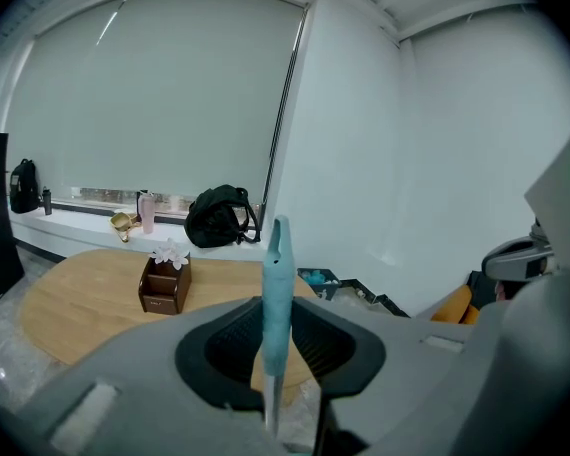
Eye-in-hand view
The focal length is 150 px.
Q: please estimate depth for point 347,130
Give it in cm. Roughly is fine. Leave out the unit.
A: 87
Q: In this photo, does point 188,224 lie less than 200 centimeters from the point the shot was taken from? Reply YES or NO.
A: YES
Q: Find the distance between point 350,220 and the camera. Give it in cm. Roughly is fine. Leave out the unit.
A: 112
